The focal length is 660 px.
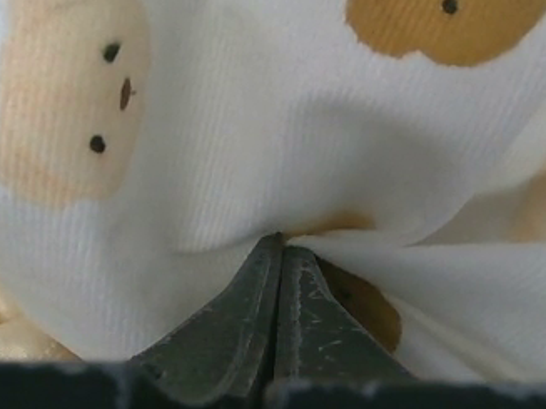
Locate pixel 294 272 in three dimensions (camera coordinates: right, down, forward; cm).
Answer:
(0.4, 1.2, 12.0)

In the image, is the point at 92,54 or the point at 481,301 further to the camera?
the point at 481,301

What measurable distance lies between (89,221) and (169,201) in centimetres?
1.7

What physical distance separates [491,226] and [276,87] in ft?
0.184

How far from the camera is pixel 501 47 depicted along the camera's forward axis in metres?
0.117

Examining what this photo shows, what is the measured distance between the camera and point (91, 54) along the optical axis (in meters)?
0.113

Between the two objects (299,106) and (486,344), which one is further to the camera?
(486,344)

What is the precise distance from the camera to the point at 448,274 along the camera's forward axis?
13.7 cm

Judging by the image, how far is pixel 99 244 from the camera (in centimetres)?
12.4

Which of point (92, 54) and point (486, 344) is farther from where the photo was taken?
point (486, 344)

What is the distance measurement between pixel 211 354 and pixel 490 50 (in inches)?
2.94

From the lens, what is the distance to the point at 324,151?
0.128 m

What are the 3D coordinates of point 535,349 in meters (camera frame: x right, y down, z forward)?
(0.057, 0.032, 0.141)

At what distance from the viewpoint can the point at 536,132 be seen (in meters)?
0.134

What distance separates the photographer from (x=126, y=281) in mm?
130

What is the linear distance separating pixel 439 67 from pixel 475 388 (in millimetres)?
94

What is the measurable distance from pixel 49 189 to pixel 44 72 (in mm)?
20

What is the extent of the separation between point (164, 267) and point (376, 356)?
64mm

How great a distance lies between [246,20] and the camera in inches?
4.83

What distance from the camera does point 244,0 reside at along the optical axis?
0.122 m

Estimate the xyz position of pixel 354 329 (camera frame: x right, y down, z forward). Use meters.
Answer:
(0.012, 0.018, 0.093)
